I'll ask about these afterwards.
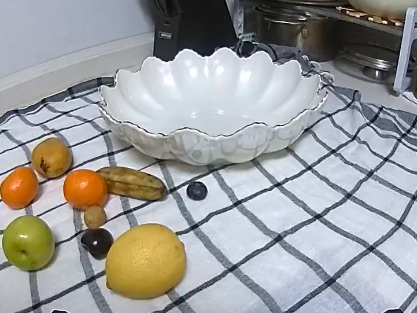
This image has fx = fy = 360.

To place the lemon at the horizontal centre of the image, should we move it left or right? Right
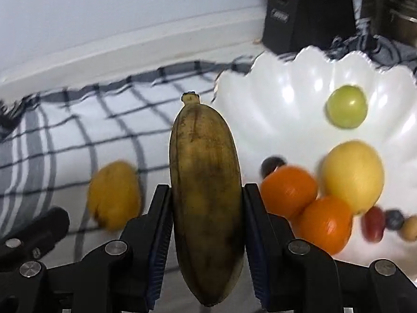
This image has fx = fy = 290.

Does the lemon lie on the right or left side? Right
